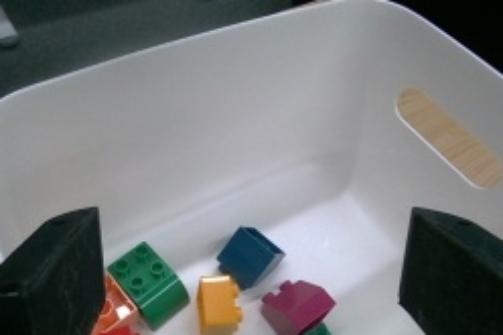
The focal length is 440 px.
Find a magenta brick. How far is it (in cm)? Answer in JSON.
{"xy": [295, 307], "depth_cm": 26.7}
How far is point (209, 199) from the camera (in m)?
0.34
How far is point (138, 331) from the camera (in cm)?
28.1
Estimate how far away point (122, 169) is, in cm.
26.7
